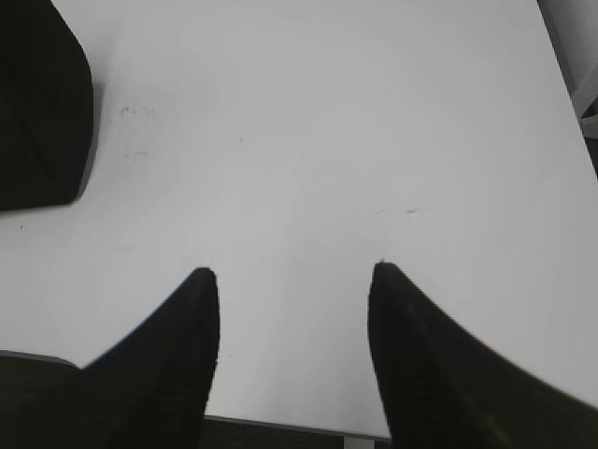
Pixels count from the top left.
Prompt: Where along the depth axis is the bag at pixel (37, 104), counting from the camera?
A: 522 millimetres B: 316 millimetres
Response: B

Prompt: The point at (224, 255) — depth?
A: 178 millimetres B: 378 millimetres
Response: B

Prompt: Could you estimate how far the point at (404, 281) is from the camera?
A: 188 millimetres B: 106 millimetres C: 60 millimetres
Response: B

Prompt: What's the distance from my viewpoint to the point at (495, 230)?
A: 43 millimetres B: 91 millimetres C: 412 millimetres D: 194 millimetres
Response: C

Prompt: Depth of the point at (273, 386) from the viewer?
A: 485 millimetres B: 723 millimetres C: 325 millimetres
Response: C

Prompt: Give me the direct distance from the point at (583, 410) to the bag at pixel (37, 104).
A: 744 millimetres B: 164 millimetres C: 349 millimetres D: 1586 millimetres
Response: C

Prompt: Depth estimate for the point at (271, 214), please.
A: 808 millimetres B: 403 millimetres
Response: B

